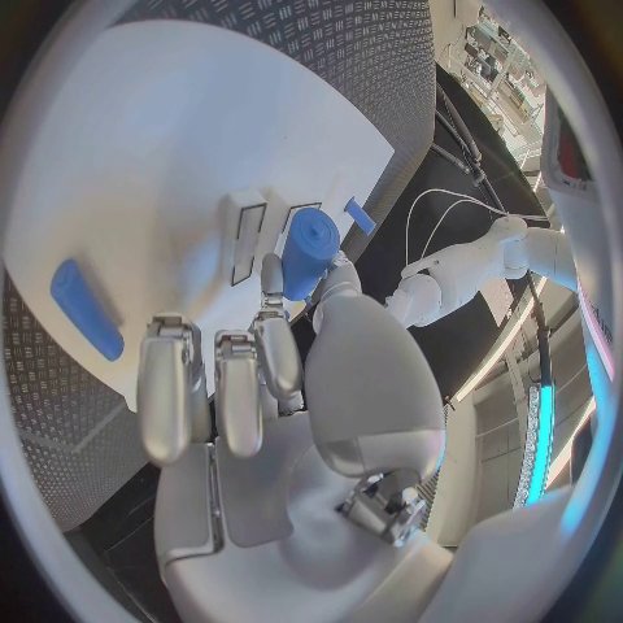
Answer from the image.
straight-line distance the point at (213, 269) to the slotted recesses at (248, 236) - 35 millimetres
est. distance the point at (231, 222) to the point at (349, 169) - 146 millimetres
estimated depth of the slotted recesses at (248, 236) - 105 millimetres
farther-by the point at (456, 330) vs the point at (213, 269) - 740 millimetres
